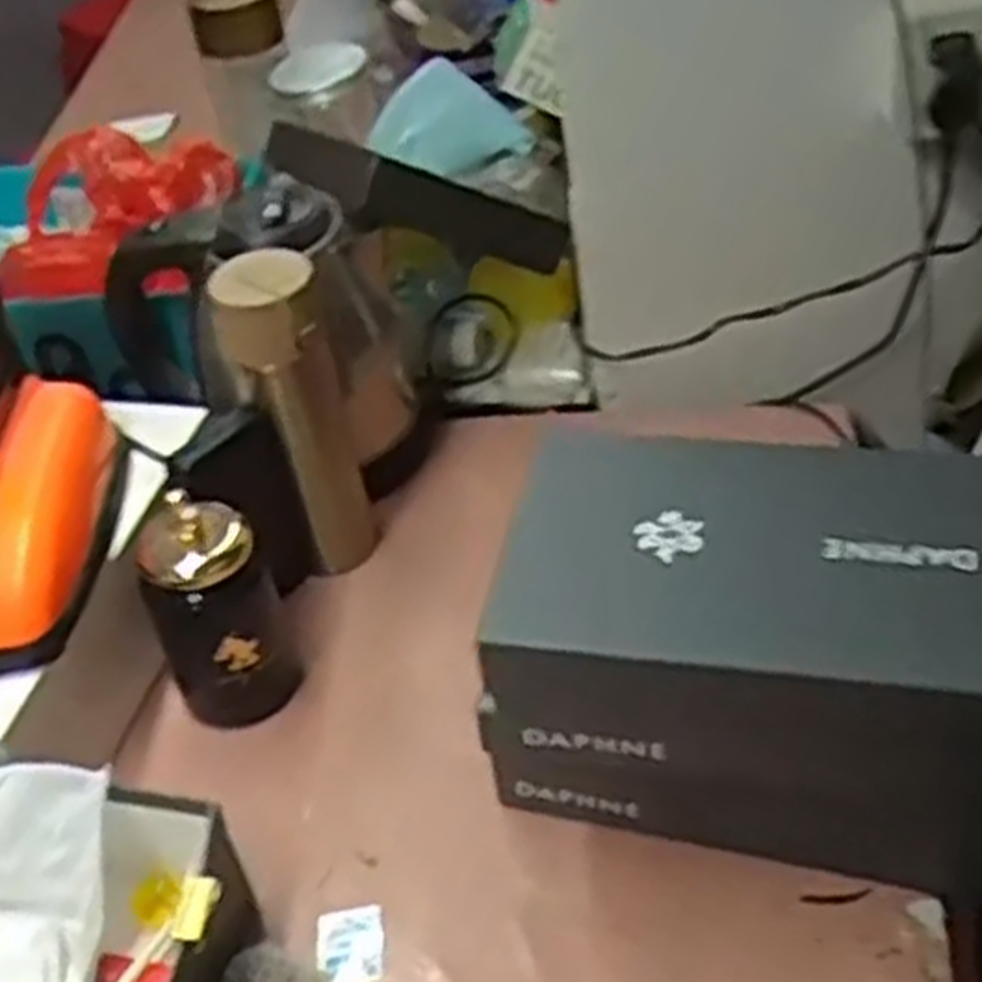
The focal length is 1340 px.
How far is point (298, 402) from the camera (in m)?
0.87
